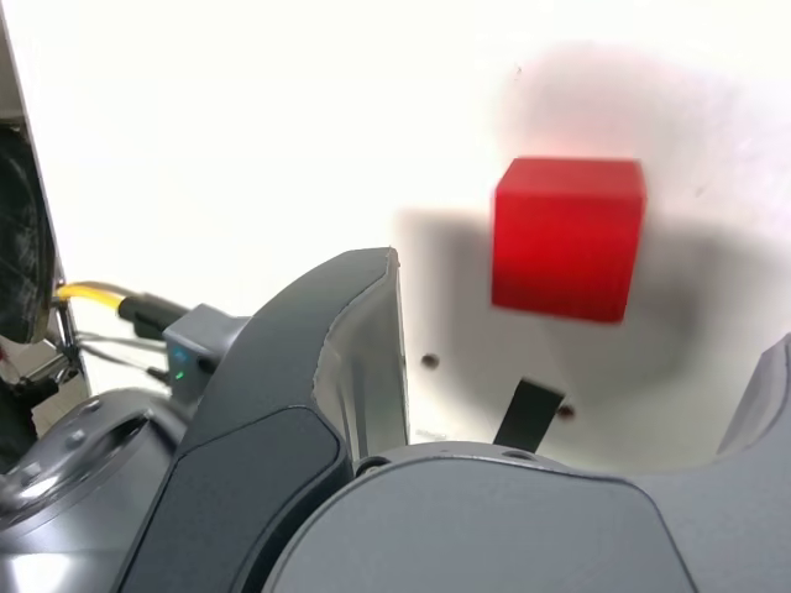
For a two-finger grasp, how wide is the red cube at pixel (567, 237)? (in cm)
It measures about 3.9 cm.
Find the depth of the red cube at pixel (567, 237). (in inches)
Somewhere near 5.3 in.
